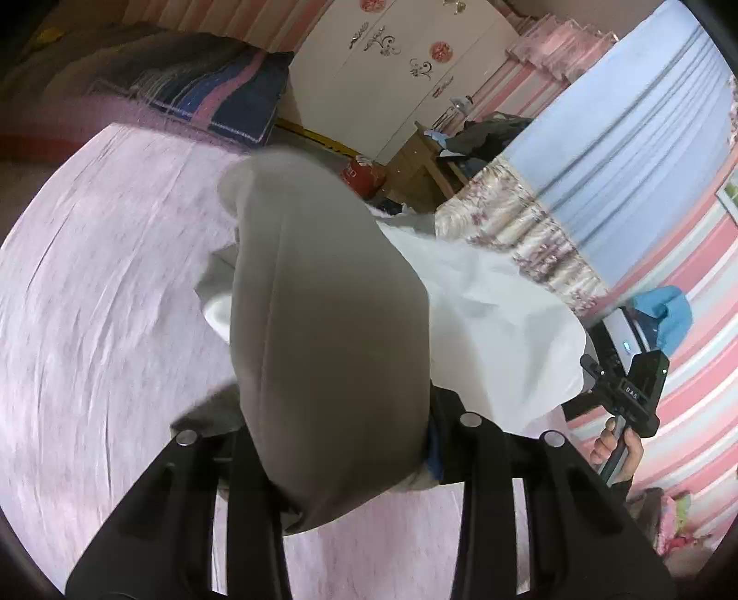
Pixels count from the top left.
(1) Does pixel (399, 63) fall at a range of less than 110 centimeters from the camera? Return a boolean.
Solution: False
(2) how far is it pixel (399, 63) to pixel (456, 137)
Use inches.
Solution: 40.5 inches
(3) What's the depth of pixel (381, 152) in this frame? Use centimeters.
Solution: 256.3 centimeters
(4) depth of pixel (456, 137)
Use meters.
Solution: 1.599 meters
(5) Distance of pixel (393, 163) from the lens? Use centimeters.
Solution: 210.2 centimeters
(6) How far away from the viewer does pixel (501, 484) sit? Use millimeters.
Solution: 50 millimeters
